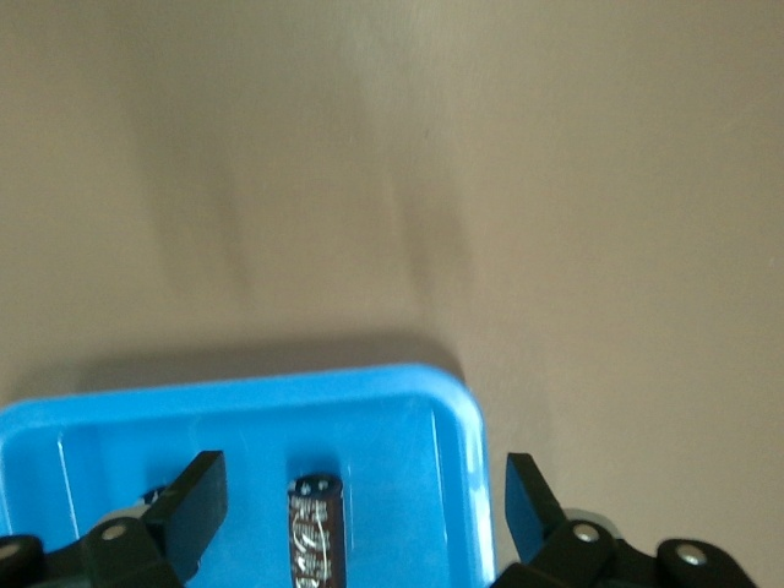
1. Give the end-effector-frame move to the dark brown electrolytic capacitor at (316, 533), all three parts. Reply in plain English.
I can touch the dark brown electrolytic capacitor at (316, 533) with my fingertips by moving 3.0 cm to the left, 6.4 cm down and 7.2 cm forward.
